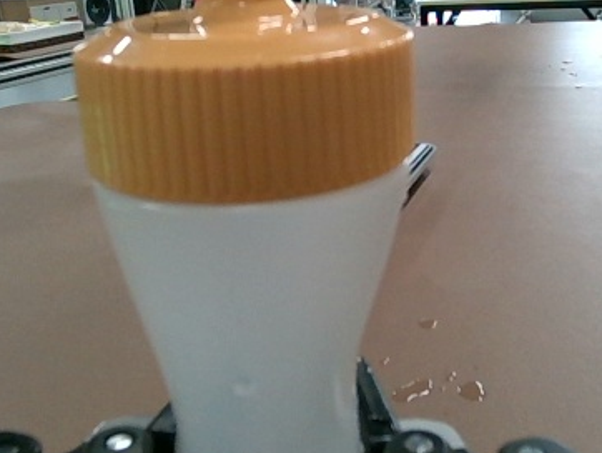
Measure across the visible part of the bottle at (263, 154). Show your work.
Physical span ≈ 5.1 cm
Edge pixels: (87, 157), (408, 152)
Span in the image = √((408 - 87)² + (157 - 152)²) = 321 px
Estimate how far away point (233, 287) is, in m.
0.10
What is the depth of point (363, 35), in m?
0.10
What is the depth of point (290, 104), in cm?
9.1
